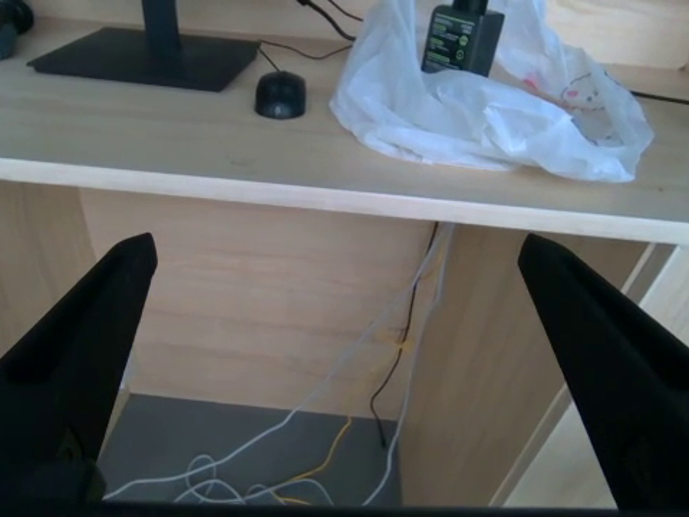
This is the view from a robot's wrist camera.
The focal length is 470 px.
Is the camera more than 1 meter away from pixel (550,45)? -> Nope.
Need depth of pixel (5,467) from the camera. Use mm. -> Roughly 61 millimeters.
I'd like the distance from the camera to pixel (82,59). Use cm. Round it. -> Roughly 52 centimeters.
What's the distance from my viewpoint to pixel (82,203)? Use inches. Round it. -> Roughly 34 inches.
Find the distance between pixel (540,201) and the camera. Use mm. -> Roughly 366 millimeters.
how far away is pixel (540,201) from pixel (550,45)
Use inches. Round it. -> Roughly 11 inches.
